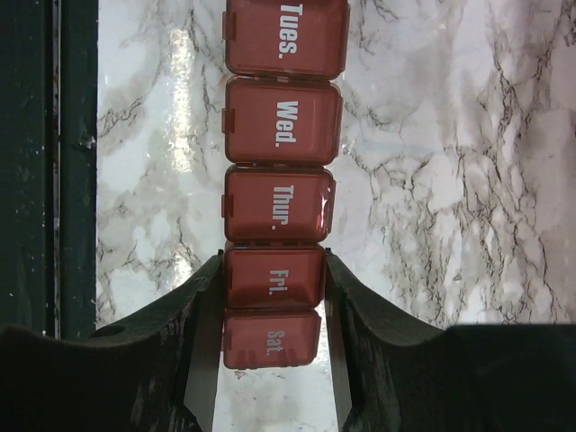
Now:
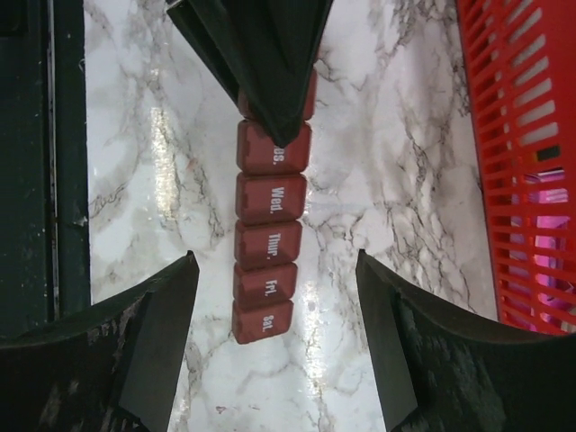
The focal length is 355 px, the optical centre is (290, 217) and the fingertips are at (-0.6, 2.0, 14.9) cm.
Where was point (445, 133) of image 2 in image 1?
[544, 66]
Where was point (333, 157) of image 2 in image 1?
[400, 86]
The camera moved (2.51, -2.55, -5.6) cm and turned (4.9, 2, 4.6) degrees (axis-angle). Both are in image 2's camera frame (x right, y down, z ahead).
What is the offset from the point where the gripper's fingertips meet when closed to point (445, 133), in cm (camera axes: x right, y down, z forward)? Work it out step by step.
In image 1: (544, 66)
Lens distortion: small
Corrected for the turn = (544, 66) rotated by (-4.9, -2, -4.6) degrees = (507, 86)
Disparity in x = 507 - 445 = 62 px
Pixels from centre = 507 - 290 = 217 px
Depth = (focal length × move right - pixels from centre × move ahead) / disparity = (355 × 2.51 - 217 × (-5.6)) / 62 = (891.05 - (-1215.2)) / 62 = 2106.25 / 62 = 34.0 cm
Right of the camera ≈ 15.0 cm
Down from the camera ≈ -8.1 cm
Offset = (right, down, depth) - fingertips = (15.0, -8.1, 34.0) - (-0.6, 2.0, 14.9) = (15.6, -10.1, 19.1) cm
Is that point where the fingertips would close? no
